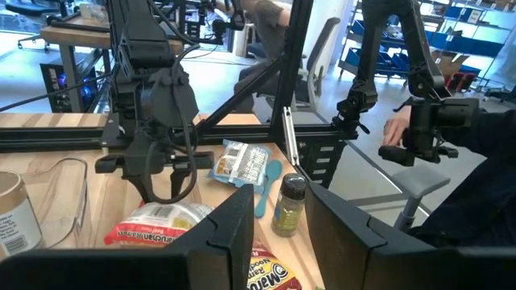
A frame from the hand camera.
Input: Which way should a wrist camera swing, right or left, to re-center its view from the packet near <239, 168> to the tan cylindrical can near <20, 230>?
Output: left
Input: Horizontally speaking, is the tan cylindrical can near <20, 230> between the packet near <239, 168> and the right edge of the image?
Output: no
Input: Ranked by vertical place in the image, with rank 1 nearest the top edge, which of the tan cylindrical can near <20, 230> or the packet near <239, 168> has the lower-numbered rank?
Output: the packet
